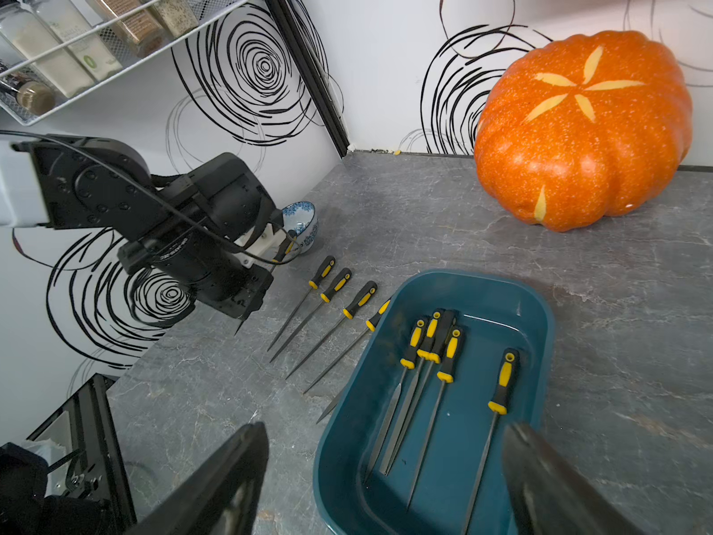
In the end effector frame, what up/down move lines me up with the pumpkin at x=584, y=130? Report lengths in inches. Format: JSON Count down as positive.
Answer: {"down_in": -2.6}
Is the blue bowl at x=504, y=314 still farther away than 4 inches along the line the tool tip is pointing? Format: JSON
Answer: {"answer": true}
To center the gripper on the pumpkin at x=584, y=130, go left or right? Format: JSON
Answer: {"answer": "right"}
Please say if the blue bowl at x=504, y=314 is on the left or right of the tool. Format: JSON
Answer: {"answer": "right"}
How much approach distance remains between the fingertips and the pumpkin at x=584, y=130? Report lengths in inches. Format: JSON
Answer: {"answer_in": 10.9}
